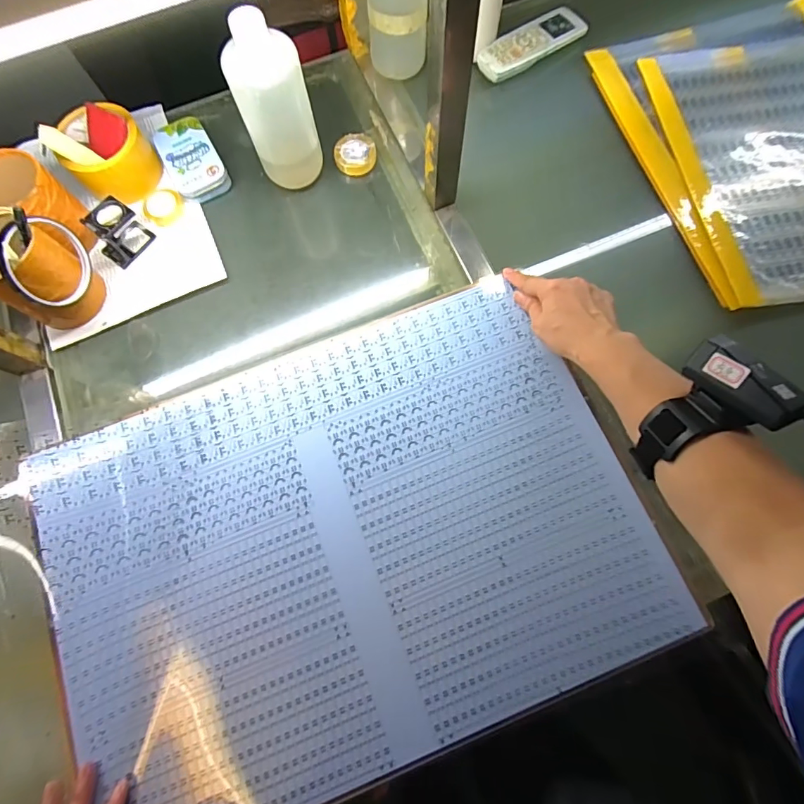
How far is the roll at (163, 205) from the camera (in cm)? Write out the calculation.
Opposite edges: (141, 206), (184, 206)
Real span ≈ 5.2 cm
Span in the image = 184 - 141 = 43 px
Focal length ≈ 430 px
Depth = focal length · real span / span in the image = 430 · 5.2 / 43 = 52.0 cm
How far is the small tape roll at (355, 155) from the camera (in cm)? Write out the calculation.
Opposite edges: (355, 133), (355, 177)
Real span ≈ 5.6 cm
Span in the image = 177 - 133 = 44 px
Depth = focal length · real span / span in the image = 430 · 5.6 / 44 = 54.7 cm
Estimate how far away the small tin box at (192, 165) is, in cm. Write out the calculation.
Opposite edges: (170, 122), (211, 200)
Real span ≈ 11.0 cm
Span in the image = √((211 - 170)² + (200 - 122)²) = 88 px
Depth = focal length · real span / span in the image = 430 · 11.0 / 88 = 53.8 cm
